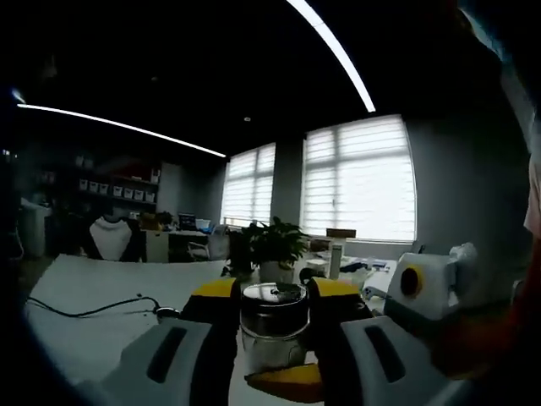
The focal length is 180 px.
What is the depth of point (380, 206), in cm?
197.4
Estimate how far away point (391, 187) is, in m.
1.893
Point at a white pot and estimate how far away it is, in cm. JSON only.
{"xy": [271, 272], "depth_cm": 89.7}
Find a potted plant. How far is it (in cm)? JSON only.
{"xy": [279, 243], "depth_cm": 92.5}
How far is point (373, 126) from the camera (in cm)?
212.5
